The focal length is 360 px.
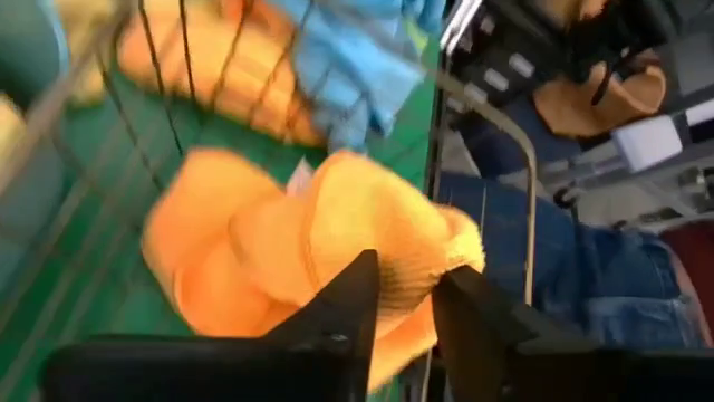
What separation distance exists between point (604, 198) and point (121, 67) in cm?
213.2

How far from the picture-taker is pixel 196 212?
0.611 feet

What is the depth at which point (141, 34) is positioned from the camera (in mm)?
211

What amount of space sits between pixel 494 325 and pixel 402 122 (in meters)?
0.304

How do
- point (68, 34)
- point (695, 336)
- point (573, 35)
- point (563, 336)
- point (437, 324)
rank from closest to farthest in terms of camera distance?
point (563, 336)
point (437, 324)
point (68, 34)
point (695, 336)
point (573, 35)

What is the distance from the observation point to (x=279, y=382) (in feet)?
0.118

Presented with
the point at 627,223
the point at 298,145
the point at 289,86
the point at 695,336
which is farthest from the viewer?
the point at 627,223

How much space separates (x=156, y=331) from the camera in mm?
205

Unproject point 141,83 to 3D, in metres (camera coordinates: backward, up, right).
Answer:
(-0.227, 0.077, -0.139)

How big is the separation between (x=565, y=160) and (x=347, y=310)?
1172 mm

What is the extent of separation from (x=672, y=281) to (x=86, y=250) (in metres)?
0.619

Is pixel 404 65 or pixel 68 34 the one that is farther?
pixel 404 65

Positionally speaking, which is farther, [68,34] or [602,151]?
[602,151]

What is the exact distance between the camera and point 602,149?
39.88 inches

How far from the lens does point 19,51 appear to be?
13.5cm

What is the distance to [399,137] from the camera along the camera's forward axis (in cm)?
34.2

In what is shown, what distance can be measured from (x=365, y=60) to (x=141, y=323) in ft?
0.682

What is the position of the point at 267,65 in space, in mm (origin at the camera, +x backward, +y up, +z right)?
(-228, 88, -59)

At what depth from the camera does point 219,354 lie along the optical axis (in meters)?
0.035

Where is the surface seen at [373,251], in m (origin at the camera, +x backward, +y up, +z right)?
(-0.101, -0.013, 0.004)

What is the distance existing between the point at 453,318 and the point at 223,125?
222 mm

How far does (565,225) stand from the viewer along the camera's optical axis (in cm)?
56.7

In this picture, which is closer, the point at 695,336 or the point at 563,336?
the point at 563,336
